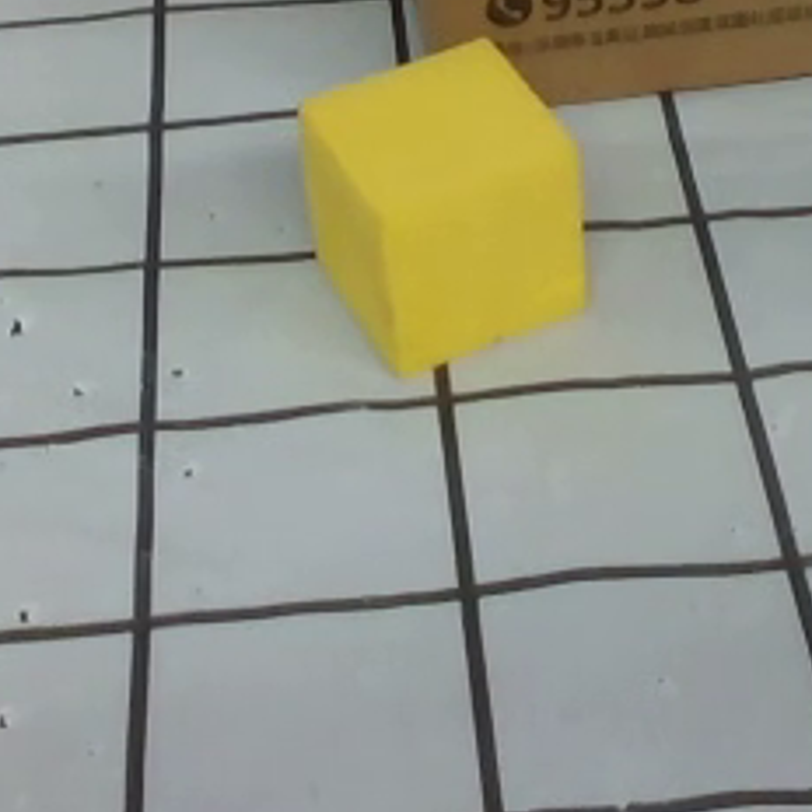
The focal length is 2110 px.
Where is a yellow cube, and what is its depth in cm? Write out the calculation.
Pixel: (442, 204)
Edges: (400, 69), (496, 339)
Span in pixels = sqrt((496 - 400)**2 + (339 - 69)**2) = 287 px
Physical span ~ 4.9 cm
Distance from the camera = focal length * physical span / span in pixels = 2110 * 4.9 / 287 = 36.0 cm
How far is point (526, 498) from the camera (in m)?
0.332
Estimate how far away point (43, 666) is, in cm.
31.4
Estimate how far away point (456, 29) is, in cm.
39.1
